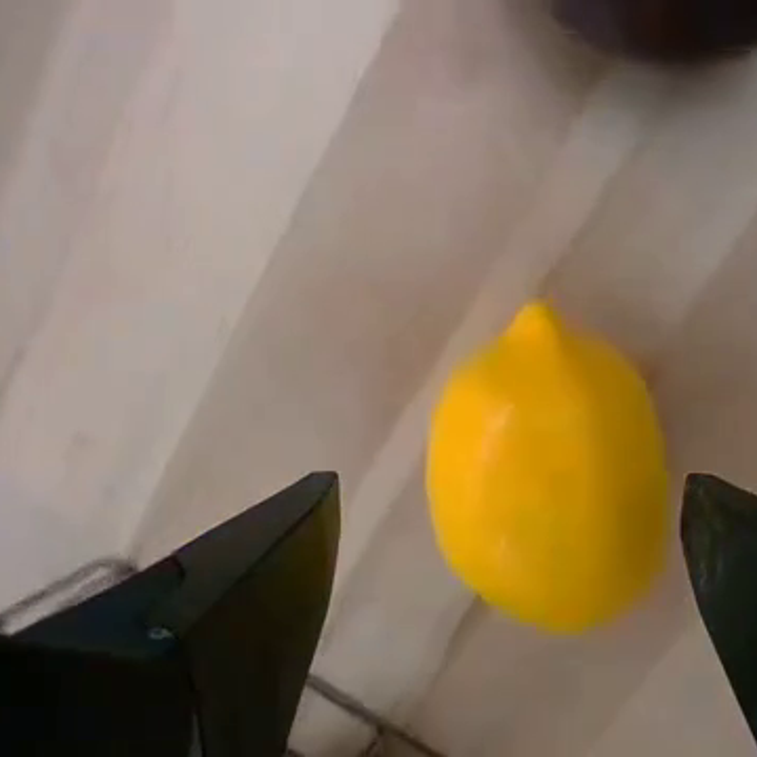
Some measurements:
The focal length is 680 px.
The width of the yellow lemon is 5.9 cm.
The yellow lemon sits 12.8 cm from the camera.
